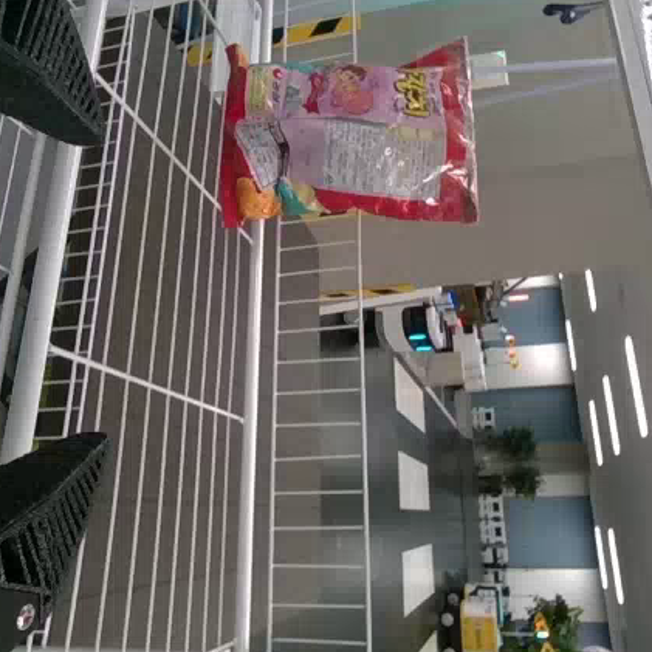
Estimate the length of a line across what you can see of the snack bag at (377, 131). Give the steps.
Physical size ≈ 21.0 cm
Endpoints: (224, 135), (473, 130)
Size in pixels = sqrt((473 - 224)^2 + (135 - 130)^2) = 249 px
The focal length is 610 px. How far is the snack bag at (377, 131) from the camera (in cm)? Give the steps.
Distance = focal length * physical size / size in pixels = 610 * 21.0 / 249 = 51.4 cm
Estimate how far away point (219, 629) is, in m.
0.430
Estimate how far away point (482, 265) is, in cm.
219.9
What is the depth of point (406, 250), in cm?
208.1
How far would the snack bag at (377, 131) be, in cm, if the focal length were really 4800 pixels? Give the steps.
Distance = focal length * physical size / size in pixels = 4800 * 21.0 / 249 = 404.8 cm
